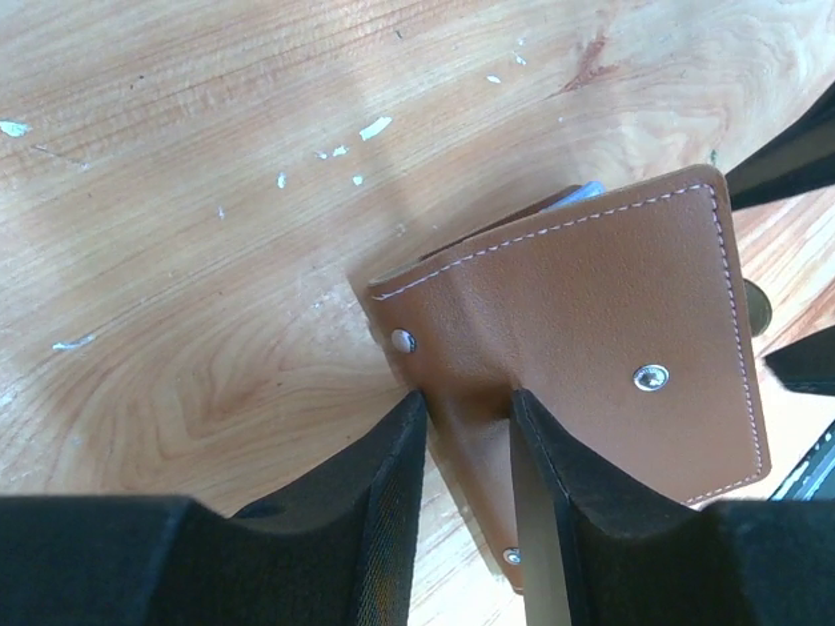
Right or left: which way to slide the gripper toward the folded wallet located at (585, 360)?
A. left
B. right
B

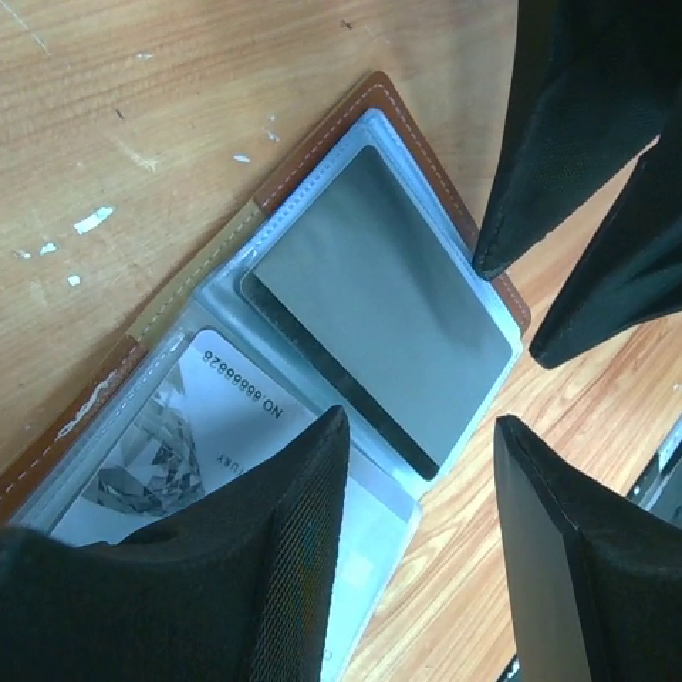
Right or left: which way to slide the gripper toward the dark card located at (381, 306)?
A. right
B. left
B

